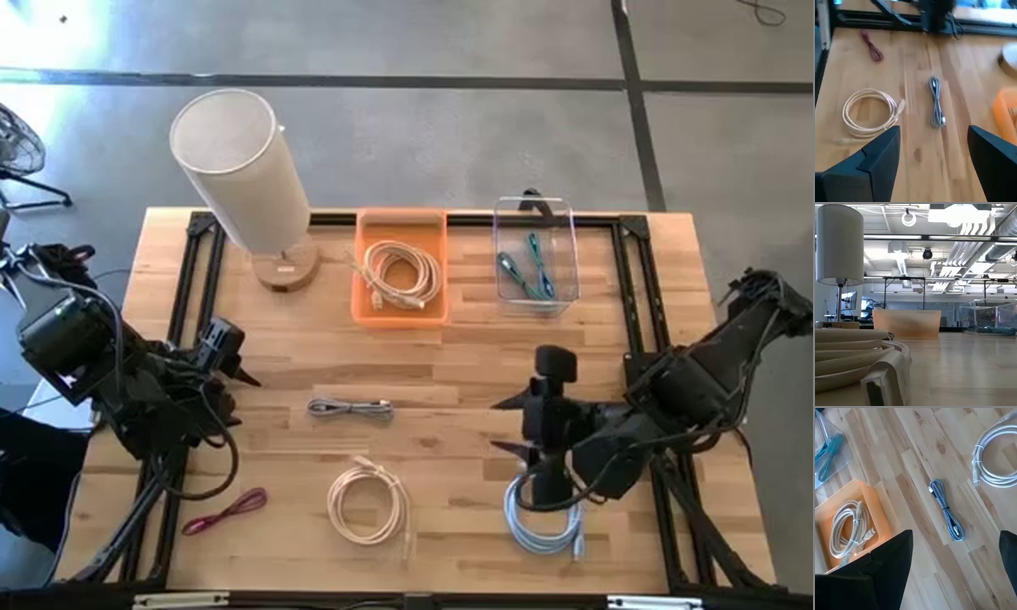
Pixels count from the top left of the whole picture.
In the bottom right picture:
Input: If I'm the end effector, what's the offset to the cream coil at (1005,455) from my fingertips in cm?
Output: right 13.8 / up 3.1 / forward 33.6
